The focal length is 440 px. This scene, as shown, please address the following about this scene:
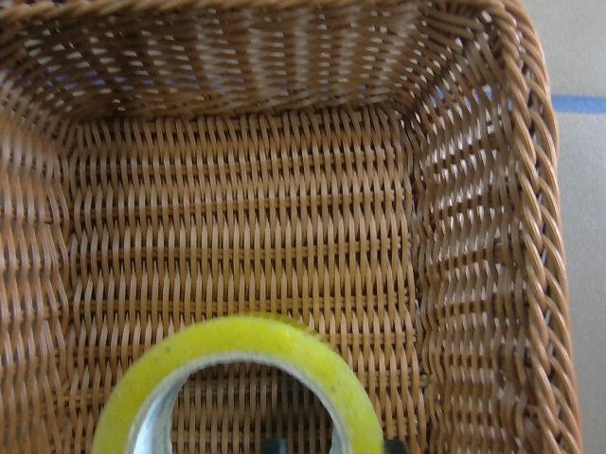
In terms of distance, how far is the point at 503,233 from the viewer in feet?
0.57

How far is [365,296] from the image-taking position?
220mm

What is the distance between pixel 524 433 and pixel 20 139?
0.24 metres

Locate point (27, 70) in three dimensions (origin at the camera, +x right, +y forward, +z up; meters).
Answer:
(-0.121, 0.193, 0.070)

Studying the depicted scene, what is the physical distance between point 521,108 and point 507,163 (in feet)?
0.07

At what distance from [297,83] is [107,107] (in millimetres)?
96

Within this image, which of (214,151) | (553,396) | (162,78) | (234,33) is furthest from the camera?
(214,151)

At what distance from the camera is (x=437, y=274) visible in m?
0.21

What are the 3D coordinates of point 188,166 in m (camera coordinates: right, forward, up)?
(-0.058, 0.223, 0.032)

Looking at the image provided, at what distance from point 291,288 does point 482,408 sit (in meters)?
0.10

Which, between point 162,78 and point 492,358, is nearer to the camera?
point 492,358

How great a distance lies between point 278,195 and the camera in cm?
22.3

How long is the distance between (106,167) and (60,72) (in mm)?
47

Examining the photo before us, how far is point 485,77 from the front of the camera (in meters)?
0.18

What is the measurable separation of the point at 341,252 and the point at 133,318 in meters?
0.11

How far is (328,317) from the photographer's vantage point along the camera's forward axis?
218mm

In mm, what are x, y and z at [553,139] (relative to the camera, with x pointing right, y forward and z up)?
(96, 168, 35)

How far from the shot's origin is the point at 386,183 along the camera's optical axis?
8.83 inches

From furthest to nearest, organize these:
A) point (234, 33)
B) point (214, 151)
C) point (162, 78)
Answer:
point (214, 151)
point (162, 78)
point (234, 33)

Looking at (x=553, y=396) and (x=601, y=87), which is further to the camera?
(x=601, y=87)

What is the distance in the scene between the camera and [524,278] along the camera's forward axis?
0.17m

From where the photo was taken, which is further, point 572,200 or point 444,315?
point 572,200

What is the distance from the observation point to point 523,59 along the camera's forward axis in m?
0.17
